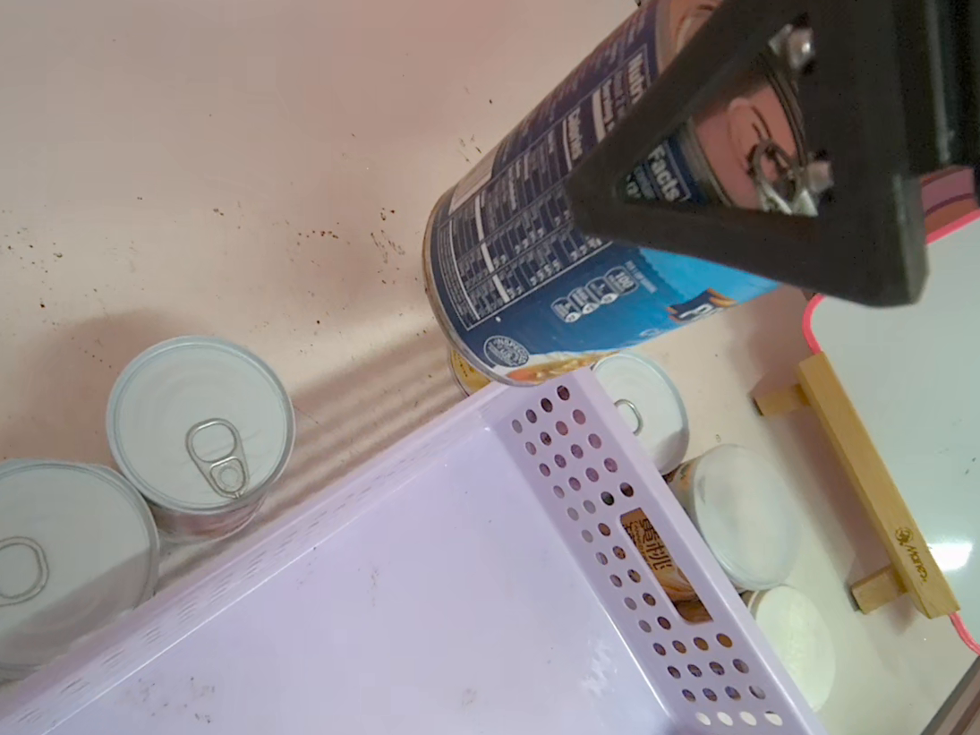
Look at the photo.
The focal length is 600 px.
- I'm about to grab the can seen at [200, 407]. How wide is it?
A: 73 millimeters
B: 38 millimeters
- A
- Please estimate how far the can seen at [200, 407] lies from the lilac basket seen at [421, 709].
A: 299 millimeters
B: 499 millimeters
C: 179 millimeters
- C
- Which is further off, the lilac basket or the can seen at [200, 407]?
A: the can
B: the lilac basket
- B
